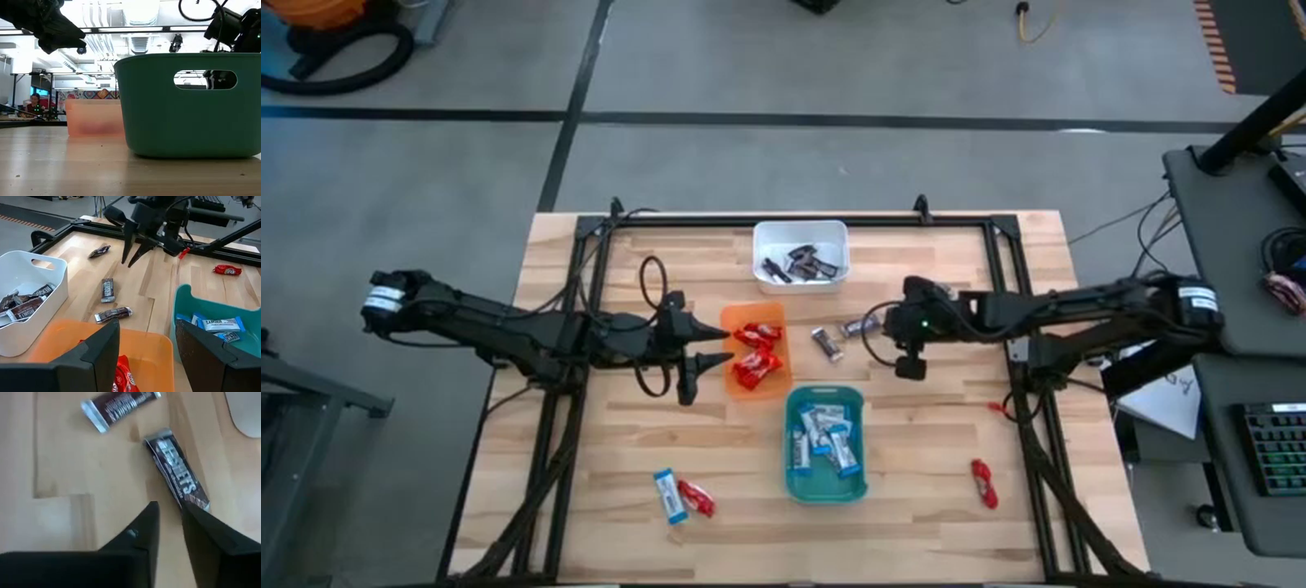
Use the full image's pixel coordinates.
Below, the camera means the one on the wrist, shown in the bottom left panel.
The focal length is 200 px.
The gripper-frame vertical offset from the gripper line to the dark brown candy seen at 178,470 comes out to 0.002 meters up.
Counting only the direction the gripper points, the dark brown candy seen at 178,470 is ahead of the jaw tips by 0.064 meters.
